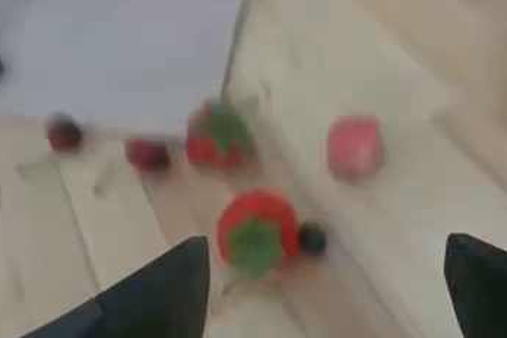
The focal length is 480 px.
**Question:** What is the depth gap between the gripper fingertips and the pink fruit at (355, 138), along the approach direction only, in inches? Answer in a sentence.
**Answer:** Measured along the approach axis, the fingertips are short of the pink fruit at (355, 138) by 5.2 inches.

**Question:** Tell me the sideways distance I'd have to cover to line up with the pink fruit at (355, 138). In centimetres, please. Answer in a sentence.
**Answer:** The off-center distance of the pink fruit at (355, 138) from the gripper centerline is 2.5 centimetres right.

